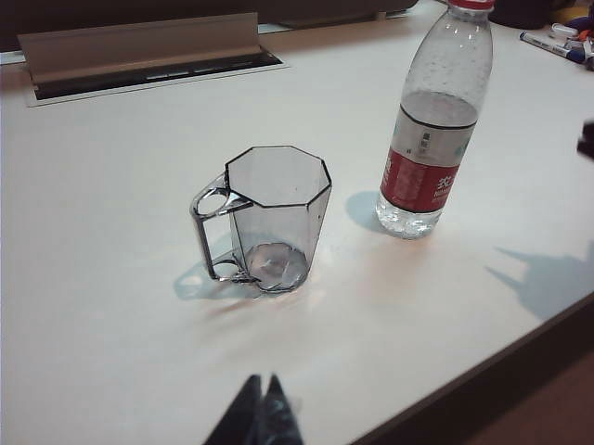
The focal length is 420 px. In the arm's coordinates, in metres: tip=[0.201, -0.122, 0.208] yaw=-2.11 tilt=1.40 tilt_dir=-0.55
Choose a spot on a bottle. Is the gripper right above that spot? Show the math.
Bottle: at (444, 90)
Spot straight below the gripper: below the image
Gap right in the image ≈ 0.112 m
Gap up in the image ≈ 0.261 m
Image right, in the arm's axes = (cos(yaw), sin(yaw)) = (cos(-2.11), sin(-2.11)) = (-0.513, -0.858)
Image up, in the arm's axes = (-sin(yaw), cos(yaw)) = (0.858, -0.513)
Move = gap right × image right + gap up × image up = 0.112 × (-0.513, -0.858) + 0.261 × (0.858, -0.513) = (0.166, -0.230) m
New position = tip + move = (0.201, -0.122) + (0.166, -0.230) = (0.367, -0.352) m
Distance to move = √(0.166² + (-0.230)²) = 0.284 m
Lined up (within 0.02 m)? 0.284 ≥ 0.02, so no
